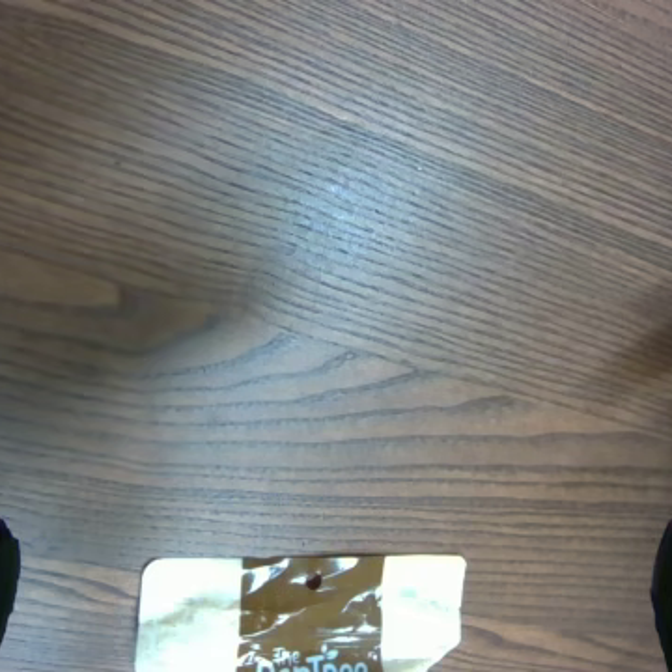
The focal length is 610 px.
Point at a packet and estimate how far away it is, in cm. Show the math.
Position in the image: (342, 613)
Edges: (139, 613), (458, 613)
Apparent size = 458 - 139 = 319 px
Physical size ~ 16.0 cm
Distance from the camera = focal length * physical size / apparent size = 610 * 16.0 / 319 = 30.6 cm
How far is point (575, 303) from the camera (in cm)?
29.2
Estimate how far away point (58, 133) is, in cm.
22.2
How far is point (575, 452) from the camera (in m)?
0.31
